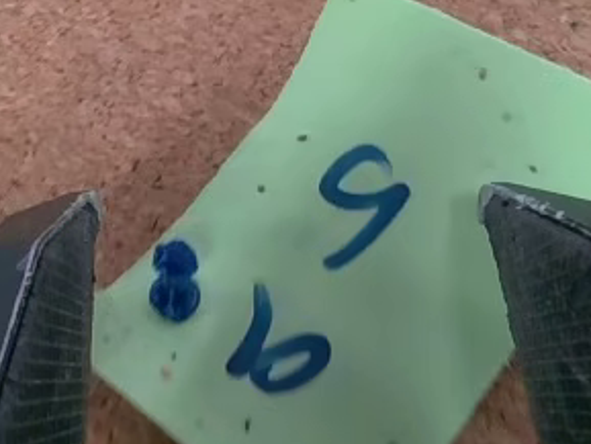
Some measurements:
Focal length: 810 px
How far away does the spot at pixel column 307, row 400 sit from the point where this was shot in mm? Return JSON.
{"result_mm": 110}
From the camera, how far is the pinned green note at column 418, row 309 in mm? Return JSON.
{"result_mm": 117}
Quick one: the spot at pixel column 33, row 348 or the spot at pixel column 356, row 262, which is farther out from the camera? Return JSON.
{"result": "spot at pixel column 356, row 262"}
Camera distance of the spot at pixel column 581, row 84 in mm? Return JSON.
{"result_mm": 134}
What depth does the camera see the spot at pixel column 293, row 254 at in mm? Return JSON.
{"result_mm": 121}
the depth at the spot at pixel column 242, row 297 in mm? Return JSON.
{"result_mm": 118}
